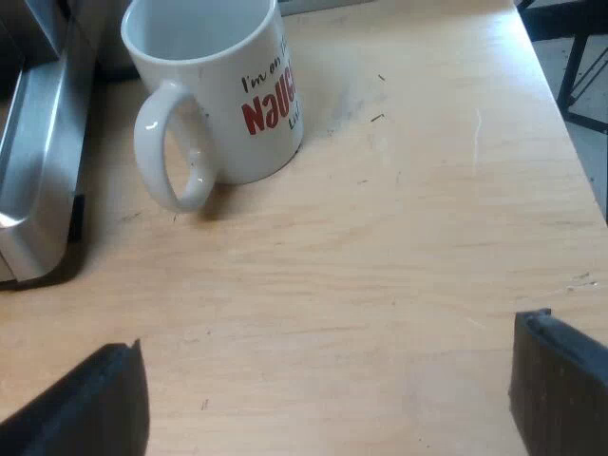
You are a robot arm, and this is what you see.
**Question:** Need the closer of the spot at pixel (440, 64) and the white mug seen at (220, 90) to the camera.
A. the white mug seen at (220, 90) B. the spot at pixel (440, 64)
**Answer:** A

**Question:** The spot at pixel (86, 180) — depth?
A. 0.113 m B. 0.370 m C. 0.205 m D. 0.063 m
**Answer:** B

**Question:** Compute the norm of the vector from the spot at pixel (86, 180) to the white mug seen at (220, 90).
A. 0.132 m B. 0.225 m
**Answer:** A

**Question:** depth of the spot at pixel (455, 266)
A. 0.300 m B. 0.609 m C. 0.073 m D. 0.148 m
**Answer:** A

**Question:** Out of the spot at pixel (389, 81) and the spot at pixel (221, 389), which is closer in?
A. the spot at pixel (221, 389) B. the spot at pixel (389, 81)
**Answer:** A

